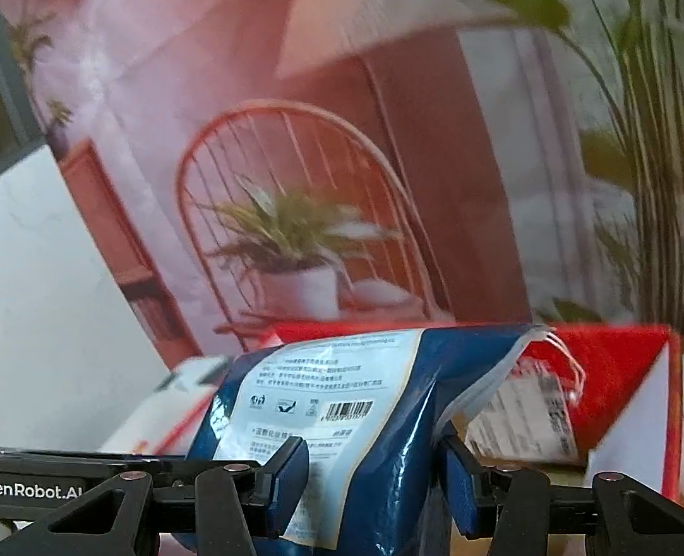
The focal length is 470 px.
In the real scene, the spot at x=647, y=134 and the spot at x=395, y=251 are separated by 34 cm, point to point.
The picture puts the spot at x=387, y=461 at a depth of 12 cm.
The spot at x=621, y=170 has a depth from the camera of 40 cm.
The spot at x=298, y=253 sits 67 cm from the camera.
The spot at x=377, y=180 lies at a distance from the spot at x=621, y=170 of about 28 cm.
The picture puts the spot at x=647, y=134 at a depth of 37 cm.
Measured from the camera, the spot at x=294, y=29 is 49 cm away.
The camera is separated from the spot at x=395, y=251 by 60 cm.
